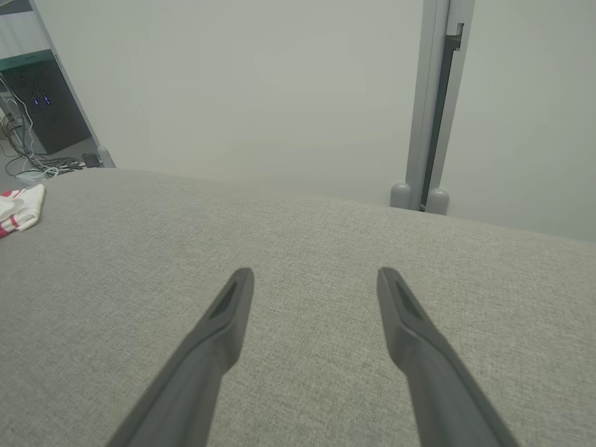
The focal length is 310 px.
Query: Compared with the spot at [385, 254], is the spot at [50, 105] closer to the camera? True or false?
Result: false
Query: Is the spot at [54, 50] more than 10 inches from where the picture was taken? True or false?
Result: true
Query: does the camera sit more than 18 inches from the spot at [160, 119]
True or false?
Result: true
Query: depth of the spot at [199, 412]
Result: 2.4 inches
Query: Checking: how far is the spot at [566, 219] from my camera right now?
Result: 19.6 inches
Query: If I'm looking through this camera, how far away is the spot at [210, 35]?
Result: 25.6 inches
